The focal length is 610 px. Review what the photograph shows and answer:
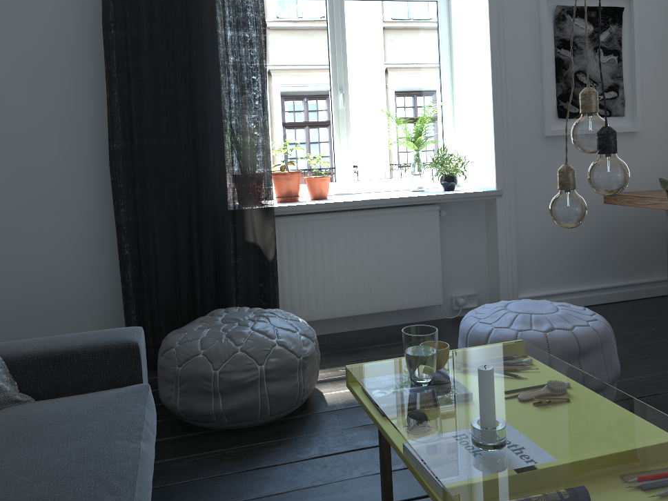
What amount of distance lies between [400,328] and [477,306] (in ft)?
1.73

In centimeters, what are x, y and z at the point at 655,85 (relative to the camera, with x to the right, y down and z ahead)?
(207, -105, 379)

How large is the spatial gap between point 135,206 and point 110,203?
0.19m

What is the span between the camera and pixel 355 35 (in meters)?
3.75

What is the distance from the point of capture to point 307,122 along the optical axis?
12.3ft

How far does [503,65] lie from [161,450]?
8.83 ft

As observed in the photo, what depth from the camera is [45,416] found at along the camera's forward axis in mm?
1663

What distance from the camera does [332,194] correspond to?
3851 millimetres

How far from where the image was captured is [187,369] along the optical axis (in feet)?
7.77

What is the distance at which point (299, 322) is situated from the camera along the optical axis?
2.66m

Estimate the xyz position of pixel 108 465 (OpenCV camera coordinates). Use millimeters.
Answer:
(-497, 470, 1415)

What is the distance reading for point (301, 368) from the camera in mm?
2466

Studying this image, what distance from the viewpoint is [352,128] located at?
3828 mm

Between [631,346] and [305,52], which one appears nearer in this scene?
[631,346]

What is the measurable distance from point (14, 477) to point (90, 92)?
212 centimetres

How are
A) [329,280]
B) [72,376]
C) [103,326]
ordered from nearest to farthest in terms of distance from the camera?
[72,376] < [103,326] < [329,280]

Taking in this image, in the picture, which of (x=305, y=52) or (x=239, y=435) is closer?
(x=239, y=435)

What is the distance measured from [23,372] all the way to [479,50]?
2923mm

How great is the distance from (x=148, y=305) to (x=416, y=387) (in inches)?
292

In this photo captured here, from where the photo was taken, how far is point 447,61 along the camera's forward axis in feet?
12.8

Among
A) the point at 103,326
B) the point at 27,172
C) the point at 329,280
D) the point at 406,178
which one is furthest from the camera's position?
the point at 406,178

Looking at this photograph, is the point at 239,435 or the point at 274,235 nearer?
the point at 239,435

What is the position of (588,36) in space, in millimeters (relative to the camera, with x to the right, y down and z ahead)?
(1578, -1322, 3620)
